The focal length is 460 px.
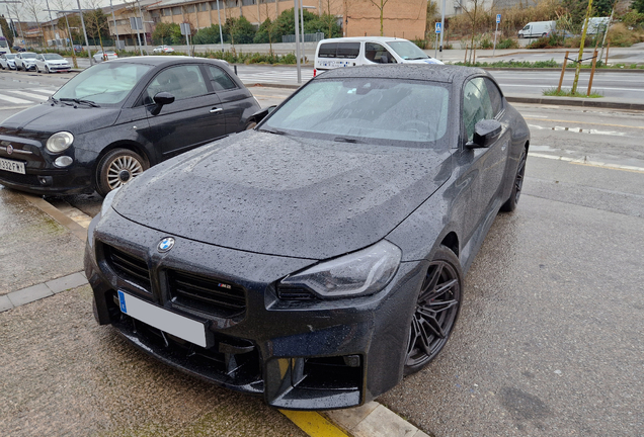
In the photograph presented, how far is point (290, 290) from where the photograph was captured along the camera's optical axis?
1865 millimetres

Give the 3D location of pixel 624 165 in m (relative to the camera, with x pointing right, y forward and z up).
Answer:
(4.47, 6.79, 0.79)

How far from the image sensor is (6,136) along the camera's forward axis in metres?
5.13

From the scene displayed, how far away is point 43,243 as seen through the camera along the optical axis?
13.5 feet

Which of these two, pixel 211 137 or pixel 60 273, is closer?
pixel 60 273

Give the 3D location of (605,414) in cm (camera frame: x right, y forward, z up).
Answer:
(136, 221, -94)

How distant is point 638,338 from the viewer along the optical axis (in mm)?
2793

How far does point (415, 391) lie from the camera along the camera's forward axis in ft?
7.80

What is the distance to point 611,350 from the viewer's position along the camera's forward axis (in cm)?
268

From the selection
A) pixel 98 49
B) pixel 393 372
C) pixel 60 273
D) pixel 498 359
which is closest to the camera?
pixel 393 372

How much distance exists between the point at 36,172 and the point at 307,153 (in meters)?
3.56

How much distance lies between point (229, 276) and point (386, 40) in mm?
15374

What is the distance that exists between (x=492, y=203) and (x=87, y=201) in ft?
15.1

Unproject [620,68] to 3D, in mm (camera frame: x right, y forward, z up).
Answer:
(14467, 22266, 7295)

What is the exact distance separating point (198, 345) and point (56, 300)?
174 centimetres

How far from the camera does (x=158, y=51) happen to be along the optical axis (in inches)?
2192

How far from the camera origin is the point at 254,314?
187 cm

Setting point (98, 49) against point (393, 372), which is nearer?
point (393, 372)

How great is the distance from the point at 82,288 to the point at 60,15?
90.3 m

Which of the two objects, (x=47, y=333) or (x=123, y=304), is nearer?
(x=123, y=304)

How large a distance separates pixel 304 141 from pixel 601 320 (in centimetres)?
229

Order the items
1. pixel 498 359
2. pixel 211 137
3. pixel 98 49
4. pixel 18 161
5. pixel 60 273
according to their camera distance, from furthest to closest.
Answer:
pixel 98 49, pixel 211 137, pixel 18 161, pixel 60 273, pixel 498 359

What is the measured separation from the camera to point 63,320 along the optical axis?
295 cm
